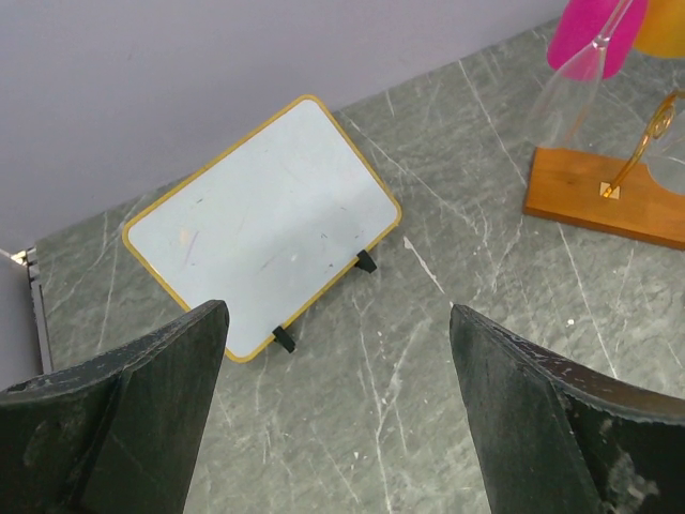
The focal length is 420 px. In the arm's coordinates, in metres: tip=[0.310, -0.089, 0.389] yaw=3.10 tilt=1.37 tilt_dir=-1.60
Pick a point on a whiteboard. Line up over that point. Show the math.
Whiteboard: at (270, 224)
Going straight down, the gripper lands at: (370, 433)
Gap right in the picture ≈ -0.117 m
Gap up in the picture ≈ 0.231 m
Picture right, in the arm's axes = (cos(yaw), sin(yaw)) = (cos(3.10), sin(3.10)) = (-0.999, 0.042)
Picture up, in the arm's axes = (-sin(yaw), cos(yaw)) = (-0.042, -0.999)
Move = gap right × picture right + gap up × picture up = -0.117 × (-0.999, 0.042) + 0.231 × (-0.042, -0.999) = (0.107, -0.236) m
Target = tip + move = (0.310, -0.089) + (0.107, -0.236) = (0.417, -0.325) m
Distance to move = √(0.107² + (-0.236)²) = 0.259 m
Lined up already (within 0.02 m)? 0.259 ≥ 0.02, so no
